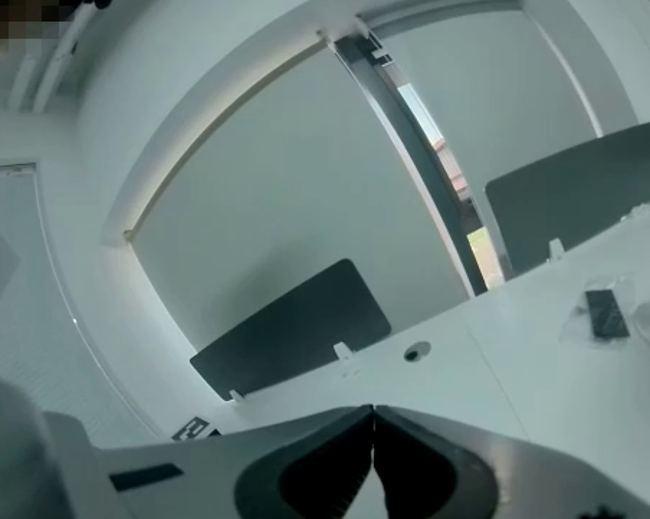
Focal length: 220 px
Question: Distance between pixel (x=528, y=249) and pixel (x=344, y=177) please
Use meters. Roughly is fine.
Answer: approx. 0.56 m

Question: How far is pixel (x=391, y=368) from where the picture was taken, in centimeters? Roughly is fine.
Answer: approx. 42 cm

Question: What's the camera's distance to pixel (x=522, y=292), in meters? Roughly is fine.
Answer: approx. 0.36 m

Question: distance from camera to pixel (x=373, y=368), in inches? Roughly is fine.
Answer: approx. 18 in

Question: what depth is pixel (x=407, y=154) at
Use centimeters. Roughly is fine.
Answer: approx. 65 cm

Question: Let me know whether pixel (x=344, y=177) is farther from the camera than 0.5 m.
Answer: yep

